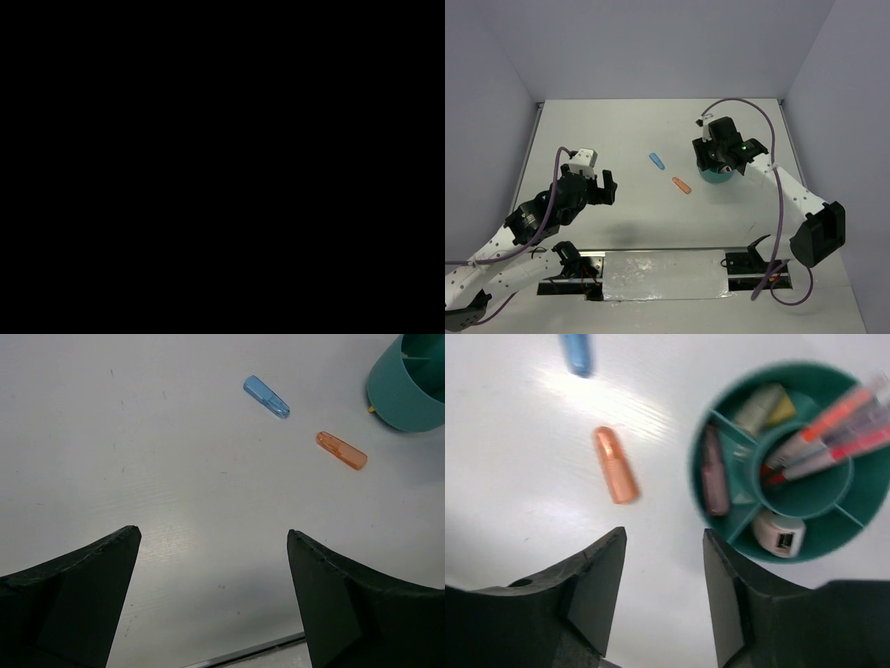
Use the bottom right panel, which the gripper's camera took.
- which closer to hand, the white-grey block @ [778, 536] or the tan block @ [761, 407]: The white-grey block
